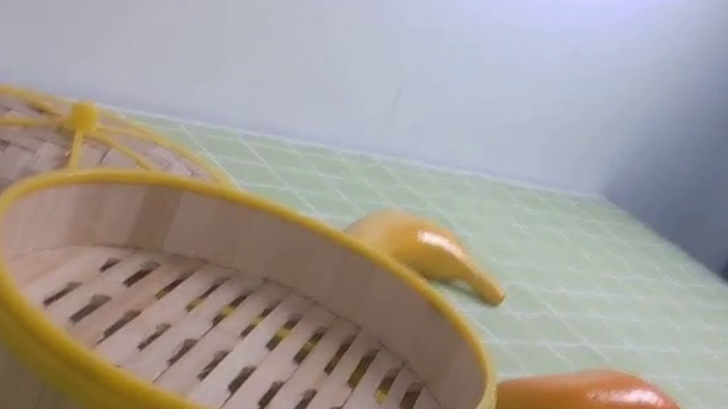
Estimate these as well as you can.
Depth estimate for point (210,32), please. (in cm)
Seen from the camera, point (210,32) lies at a depth of 83.8 centimetres.
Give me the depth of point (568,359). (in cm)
From where the picture was taken, point (568,359) is about 71.8 centimetres away.
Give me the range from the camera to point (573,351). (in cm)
In this image, the depth of point (573,351) is roughly 73.3 centimetres.
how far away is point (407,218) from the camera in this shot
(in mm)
Seen from the camera, point (407,218) lies at a depth of 738 millimetres.
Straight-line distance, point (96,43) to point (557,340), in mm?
The straight-line distance between point (96,43) and point (557,340) is 377 millimetres.
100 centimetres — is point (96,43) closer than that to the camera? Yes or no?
yes
